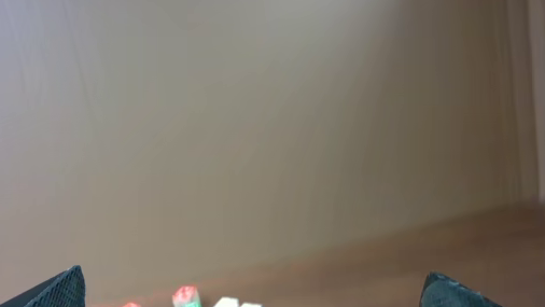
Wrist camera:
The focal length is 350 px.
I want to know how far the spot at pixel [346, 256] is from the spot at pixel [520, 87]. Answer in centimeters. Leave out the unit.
44
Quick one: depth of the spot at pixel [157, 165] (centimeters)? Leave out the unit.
61
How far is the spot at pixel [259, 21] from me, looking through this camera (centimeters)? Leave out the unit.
59
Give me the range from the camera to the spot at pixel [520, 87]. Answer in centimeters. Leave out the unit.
65
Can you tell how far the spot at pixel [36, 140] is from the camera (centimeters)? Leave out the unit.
58
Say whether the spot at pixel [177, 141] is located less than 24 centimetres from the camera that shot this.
nope
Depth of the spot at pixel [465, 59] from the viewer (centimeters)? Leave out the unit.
63
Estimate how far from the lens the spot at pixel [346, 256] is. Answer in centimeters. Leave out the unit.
62
